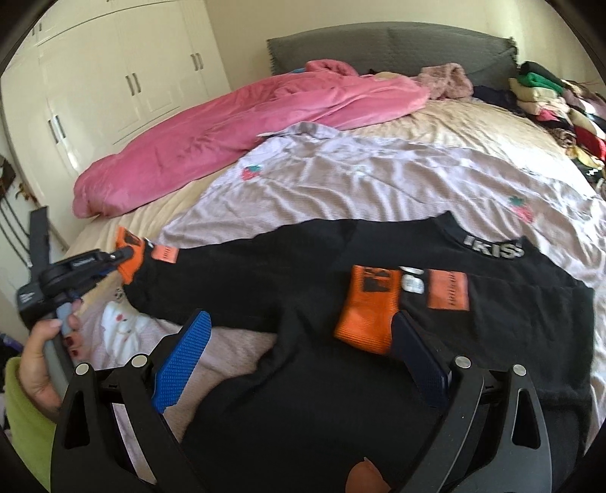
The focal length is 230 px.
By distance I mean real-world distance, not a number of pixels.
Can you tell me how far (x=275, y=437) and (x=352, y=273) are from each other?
173mm

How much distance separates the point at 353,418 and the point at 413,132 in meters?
0.735

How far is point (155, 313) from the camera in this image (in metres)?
0.263

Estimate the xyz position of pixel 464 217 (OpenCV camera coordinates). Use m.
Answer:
(0.238, -0.046, 0.277)

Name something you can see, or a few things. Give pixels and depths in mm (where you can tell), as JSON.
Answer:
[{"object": "grey headboard cushion", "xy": [378, 45]}, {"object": "pink duvet", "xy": [242, 129], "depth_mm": 652}, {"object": "lilac blanket", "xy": [370, 178], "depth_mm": 372}]

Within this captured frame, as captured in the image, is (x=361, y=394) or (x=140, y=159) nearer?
(x=361, y=394)

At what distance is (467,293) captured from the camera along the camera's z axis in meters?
0.192

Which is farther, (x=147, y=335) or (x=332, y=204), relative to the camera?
(x=332, y=204)

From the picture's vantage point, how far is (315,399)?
0.507 feet

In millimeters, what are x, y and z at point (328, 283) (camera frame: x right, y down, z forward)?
(29, 37, 243)

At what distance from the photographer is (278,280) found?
0.831 ft

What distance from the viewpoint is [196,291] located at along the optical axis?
0.913 feet

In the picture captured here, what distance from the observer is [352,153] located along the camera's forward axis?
477mm

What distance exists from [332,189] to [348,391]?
308 mm

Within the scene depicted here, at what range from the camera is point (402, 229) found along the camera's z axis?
0.890ft

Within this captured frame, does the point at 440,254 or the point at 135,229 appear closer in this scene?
the point at 440,254

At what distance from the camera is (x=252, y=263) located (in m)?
0.287

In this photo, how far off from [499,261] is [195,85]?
2.688 meters
